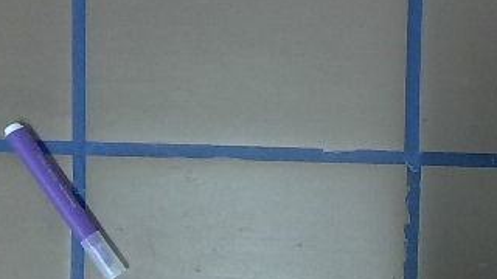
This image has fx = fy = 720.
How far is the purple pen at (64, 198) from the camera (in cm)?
52.4
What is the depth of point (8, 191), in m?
0.53
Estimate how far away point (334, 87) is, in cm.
51.1
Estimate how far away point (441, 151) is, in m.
0.51
